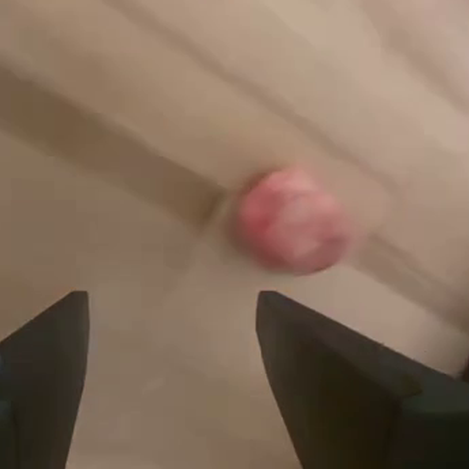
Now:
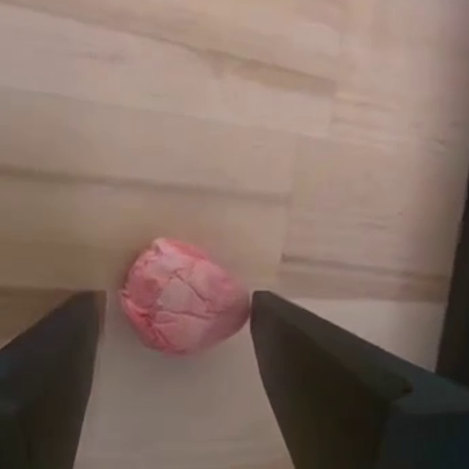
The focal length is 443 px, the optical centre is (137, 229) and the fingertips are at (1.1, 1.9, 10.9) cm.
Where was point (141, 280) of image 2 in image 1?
[269, 189]
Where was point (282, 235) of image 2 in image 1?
[382, 214]
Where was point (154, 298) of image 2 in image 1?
[275, 208]
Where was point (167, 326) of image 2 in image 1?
[280, 236]
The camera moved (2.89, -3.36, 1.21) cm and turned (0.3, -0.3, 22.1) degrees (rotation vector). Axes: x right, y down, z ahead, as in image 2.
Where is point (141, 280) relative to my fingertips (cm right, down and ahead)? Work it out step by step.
Same point in image 1: (269, 189)
Lens distortion: small
Corrected for the turn = (269, 189) rotated by (-0.3, 0.3, -22.1) degrees = (247, 144)
Disparity in y = 144 - 280 = -136 px
Pixels from centre = 144 - 229 = -85 px
Depth = (focal length * move down - pixels from centre * move ahead) / disparity = (443 * (-3.36) - (-85) * 1.21) / (-136) = (-1488.48 - (-102.85)) / (-136) = -1385.63 / (-136) = 10.2 cm
Right of the camera = (x - centre x) * depth / focal length = (141 - 137) * 10.2 / 443 = 0.1 cm
Down from the camera = (y - centre y) * depth / focal length = (280 - 229) * 10.2 / 443 = 1.2 cm
Offset = (right, down, depth) - fingertips = (0.1, 1.2, 10.2) - (1.1, 1.9, 10.9) = (-1.0, -0.7, -0.7) cm
Between the fingers? yes
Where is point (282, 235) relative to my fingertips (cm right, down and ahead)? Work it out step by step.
Same point in image 1: (382, 214)
Lens distortion: small
Corrected for the turn = (382, 214) rotated by (-0.3, 0.3, -22.1) degrees = (362, 125)
Disparity in y = 125 - 235 = -110 px
Pixels from centre = 125 - 229 = -104 px
Depth = (focal length * move down - pixels from centre * move ahead) / disparity = (443 * (-3.36) - (-104) * 1.21) / (-110) = (-1488.48 - (-125.84)) / (-110) = -1362.64 / (-110) = 12.4 cm
Right of the camera = (x - centre x) * depth / focal length = (282 - 137) * 12.4 / 443 = 4.1 cm
Down from the camera = (y - centre y) * depth / focal length = (235 - 229) * 12.4 / 443 = 0.2 cm
Offset = (right, down, depth) - fingertips = (4.1, 0.2, 12.4) - (1.1, 1.9, 10.9) = (3.0, -1.7, 1.5) cm
Between the fingers? no
